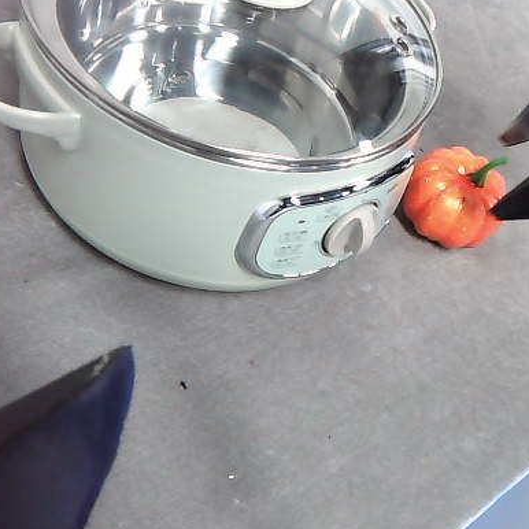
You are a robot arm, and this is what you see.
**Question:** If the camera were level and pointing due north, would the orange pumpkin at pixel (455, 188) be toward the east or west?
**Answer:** east

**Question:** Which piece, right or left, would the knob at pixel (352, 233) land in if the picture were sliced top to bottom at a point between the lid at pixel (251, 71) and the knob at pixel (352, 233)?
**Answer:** right

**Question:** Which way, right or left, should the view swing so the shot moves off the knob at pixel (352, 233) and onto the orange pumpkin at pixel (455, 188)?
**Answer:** right

